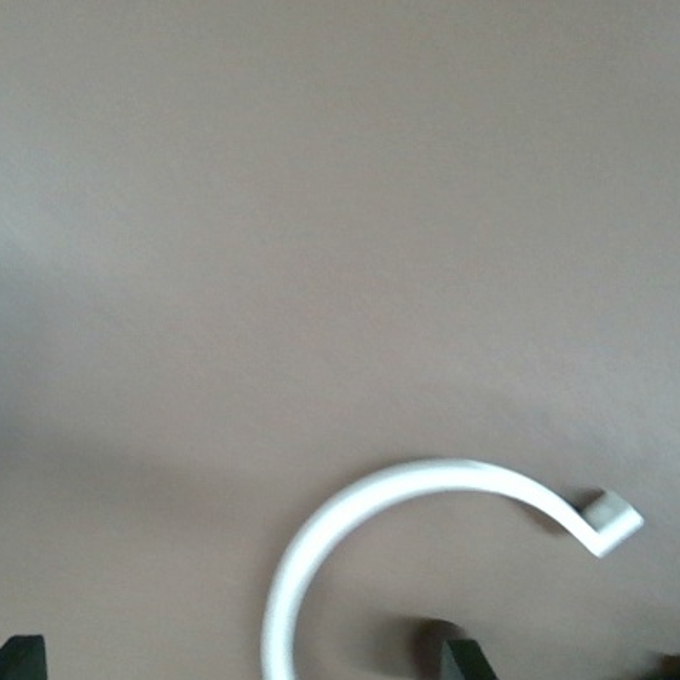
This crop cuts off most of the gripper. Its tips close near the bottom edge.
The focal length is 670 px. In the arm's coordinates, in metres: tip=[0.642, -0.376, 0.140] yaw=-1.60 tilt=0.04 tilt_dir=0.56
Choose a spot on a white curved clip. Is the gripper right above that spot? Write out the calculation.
White curved clip: pixel (299, 587)
Where the gripper would land: (271, 541)
Gap right in the image ≈ 0.012 m
Gap up in the image ≈ -0.015 m
Image right, in the arm's axes = (cos(yaw), sin(yaw)) = (cos(-1.60), sin(-1.60)) = (-0.029, -1.000)
Image up, in the arm's axes = (-sin(yaw), cos(yaw)) = (1.000, -0.029)
Move = gap right * image right + gap up * image up = 0.012 * (-0.029, -1.000) + (-0.015) * (1.000, -0.029) = (-0.015, -0.012) m
Target = tip + move = (0.642, -0.376) + (-0.015, -0.012) = (0.627, -0.388) m
Length of the move = sqrt((-0.015)^2 + (-0.012)^2) = 0.019 m
Lined up (within 0.02 m)? 0.019 < 0.02, so yes
